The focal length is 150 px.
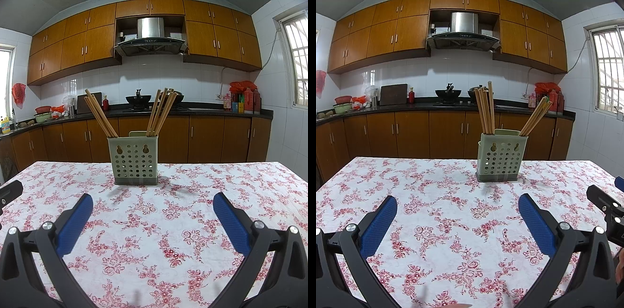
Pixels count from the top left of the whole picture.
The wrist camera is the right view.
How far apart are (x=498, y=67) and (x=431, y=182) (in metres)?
2.036

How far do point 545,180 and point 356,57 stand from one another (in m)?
2.319

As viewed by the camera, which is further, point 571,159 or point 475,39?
point 571,159

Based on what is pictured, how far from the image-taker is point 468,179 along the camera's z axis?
0.425m

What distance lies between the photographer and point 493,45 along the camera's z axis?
4.857 ft

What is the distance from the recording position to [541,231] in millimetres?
72

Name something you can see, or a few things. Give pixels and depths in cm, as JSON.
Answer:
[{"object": "pale green perforated utensil holder", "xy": [498, 159], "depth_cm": 39.9}, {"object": "floral tablecloth", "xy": [435, 225], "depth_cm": 25.4}]

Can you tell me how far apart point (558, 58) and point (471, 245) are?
239.6 centimetres

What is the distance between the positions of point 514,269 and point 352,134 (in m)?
1.958

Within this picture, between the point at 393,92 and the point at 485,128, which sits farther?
the point at 393,92

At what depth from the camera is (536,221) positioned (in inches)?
3.16

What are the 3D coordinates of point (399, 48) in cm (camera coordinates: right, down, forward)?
(-80.7, -127.0, 124.4)

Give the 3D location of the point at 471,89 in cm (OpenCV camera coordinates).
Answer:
(2.0, -78.2, 165.5)

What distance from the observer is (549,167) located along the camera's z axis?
21.32 inches

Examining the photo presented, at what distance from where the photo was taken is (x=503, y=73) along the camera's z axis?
6.148 ft

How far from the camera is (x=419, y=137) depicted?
1500 millimetres

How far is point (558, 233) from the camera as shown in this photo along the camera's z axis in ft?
0.202

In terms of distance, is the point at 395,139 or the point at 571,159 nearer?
the point at 395,139
